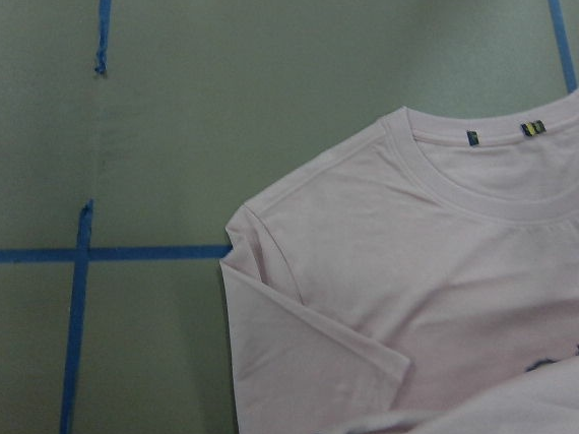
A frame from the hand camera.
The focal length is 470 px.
Prompt: camera to the surface at (x=396, y=327) distance pls
Measure in cm.
Response: About 34.1 cm.

Prompt: camera to the surface at (x=514, y=203) distance pls
Measure in cm.
Response: About 36.5 cm.

Prompt: camera to the surface at (x=324, y=293) distance pls
Measure in cm.
Response: About 34.8 cm.

Prompt: camera to the surface at (x=112, y=203) distance pls
Measure in cm.
Response: About 36.8 cm.

Prompt: camera to the surface at (x=102, y=282) distance pls
Measure in cm.
Response: About 35.3 cm.

